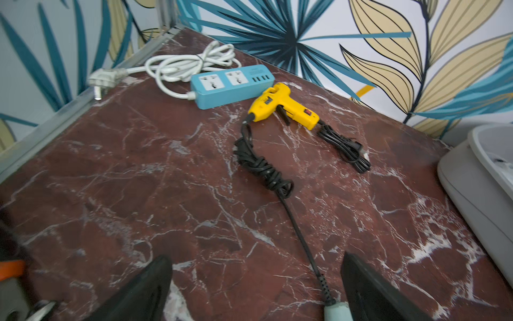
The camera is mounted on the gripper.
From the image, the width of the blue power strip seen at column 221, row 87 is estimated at 0.058 m.
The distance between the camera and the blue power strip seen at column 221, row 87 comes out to 0.310 m.
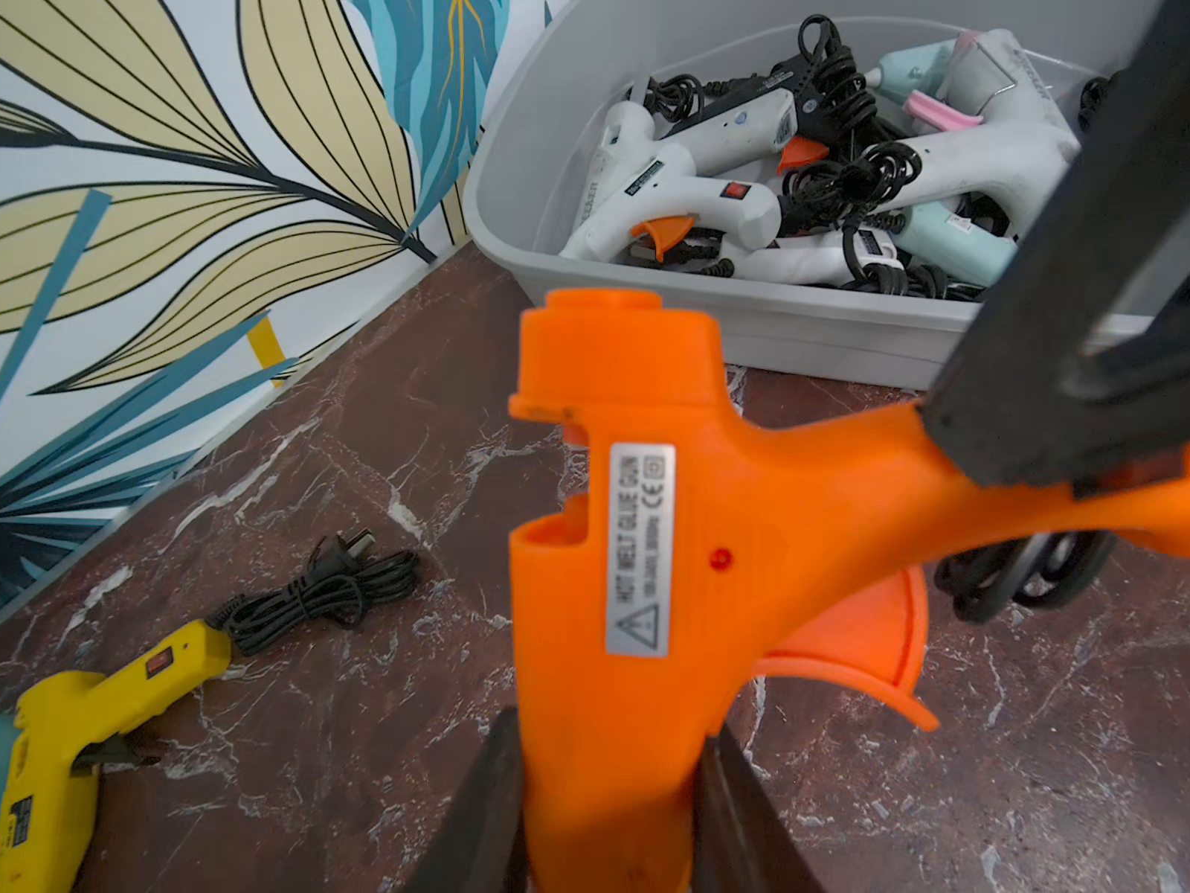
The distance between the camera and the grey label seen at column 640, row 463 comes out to 0.066 m.
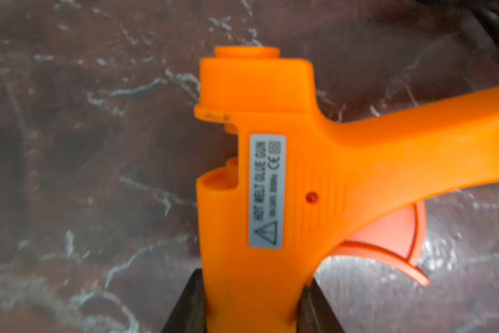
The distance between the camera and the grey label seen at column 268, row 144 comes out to 0.065 m.
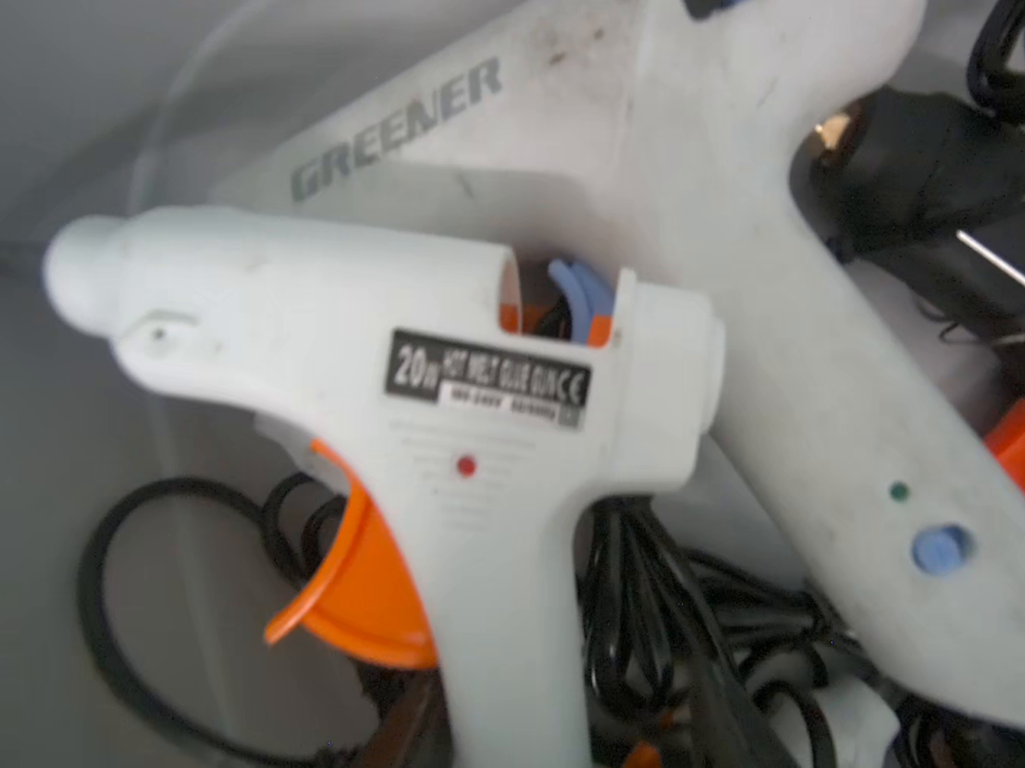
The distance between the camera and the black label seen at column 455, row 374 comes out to 0.070 m.
